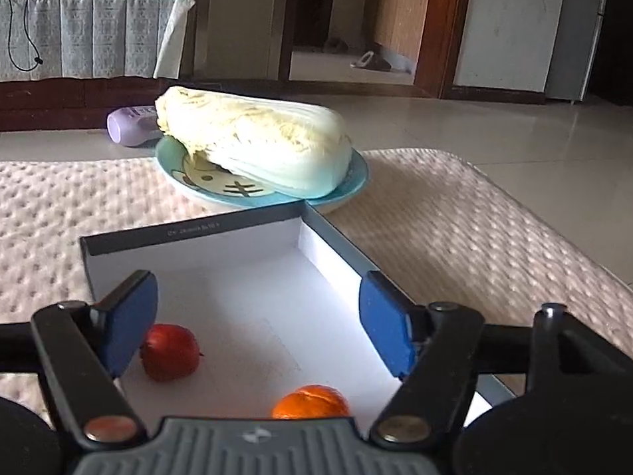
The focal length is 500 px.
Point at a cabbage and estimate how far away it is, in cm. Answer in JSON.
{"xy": [260, 138], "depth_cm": 44.4}
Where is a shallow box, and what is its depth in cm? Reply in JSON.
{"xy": [330, 267], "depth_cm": 35.9}
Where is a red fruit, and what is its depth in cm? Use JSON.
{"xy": [167, 352], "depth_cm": 25.0}
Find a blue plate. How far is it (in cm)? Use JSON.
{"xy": [334, 197], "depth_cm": 44.6}
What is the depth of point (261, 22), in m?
2.170
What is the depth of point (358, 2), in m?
3.535
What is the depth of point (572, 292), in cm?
35.9
